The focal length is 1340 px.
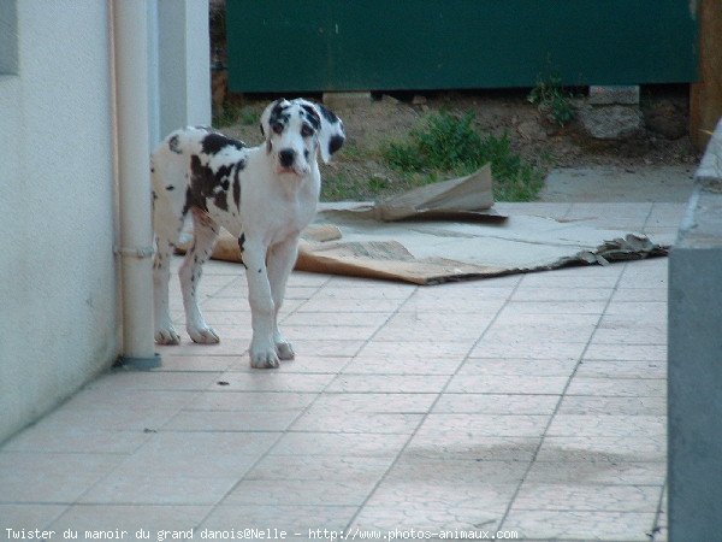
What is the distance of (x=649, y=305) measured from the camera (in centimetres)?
775

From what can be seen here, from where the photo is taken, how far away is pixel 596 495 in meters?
4.61

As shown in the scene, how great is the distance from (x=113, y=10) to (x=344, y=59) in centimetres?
853

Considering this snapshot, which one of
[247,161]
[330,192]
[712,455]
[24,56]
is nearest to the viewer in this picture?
[712,455]

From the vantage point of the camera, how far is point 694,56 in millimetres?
14430

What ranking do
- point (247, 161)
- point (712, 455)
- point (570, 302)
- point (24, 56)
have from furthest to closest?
1. point (570, 302)
2. point (247, 161)
3. point (24, 56)
4. point (712, 455)

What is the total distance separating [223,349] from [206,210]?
73 centimetres

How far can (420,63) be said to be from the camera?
1480 centimetres

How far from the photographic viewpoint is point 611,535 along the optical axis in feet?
13.8

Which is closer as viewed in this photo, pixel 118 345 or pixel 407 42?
pixel 118 345

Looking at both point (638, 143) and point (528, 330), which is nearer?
point (528, 330)

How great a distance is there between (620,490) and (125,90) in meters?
3.15

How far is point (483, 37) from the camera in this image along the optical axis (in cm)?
1460

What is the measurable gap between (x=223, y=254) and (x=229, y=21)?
20.7 feet

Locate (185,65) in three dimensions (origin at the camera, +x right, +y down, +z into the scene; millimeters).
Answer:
(-1466, -1717, 11180)

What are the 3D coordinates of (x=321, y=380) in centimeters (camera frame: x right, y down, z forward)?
(-18, 51, 630)

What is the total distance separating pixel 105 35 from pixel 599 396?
113 inches

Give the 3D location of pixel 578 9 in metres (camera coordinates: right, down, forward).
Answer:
(2.36, -2.84, 14.51)

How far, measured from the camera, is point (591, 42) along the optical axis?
47.8ft

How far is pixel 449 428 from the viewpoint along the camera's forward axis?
5.49 m

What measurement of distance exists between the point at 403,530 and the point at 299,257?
4791 millimetres

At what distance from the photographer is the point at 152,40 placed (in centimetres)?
1054

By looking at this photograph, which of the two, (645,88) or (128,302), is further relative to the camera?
(645,88)
